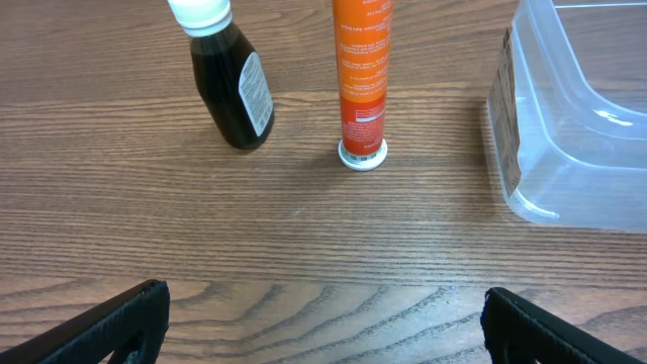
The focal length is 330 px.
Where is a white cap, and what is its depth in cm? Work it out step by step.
Location: (200, 16)
Endpoints: (176, 17), (230, 17)
Apparent size = 230 - 176 = 54 px
Physical size ≈ 2.8 cm
Depth = focal length × physical size / apparent size = 330 × 2.8 / 54 = 17.1 cm
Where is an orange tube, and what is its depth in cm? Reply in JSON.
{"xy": [362, 15], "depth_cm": 13.7}
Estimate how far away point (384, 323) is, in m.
0.176
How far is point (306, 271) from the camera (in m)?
0.195
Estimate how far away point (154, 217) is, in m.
0.226
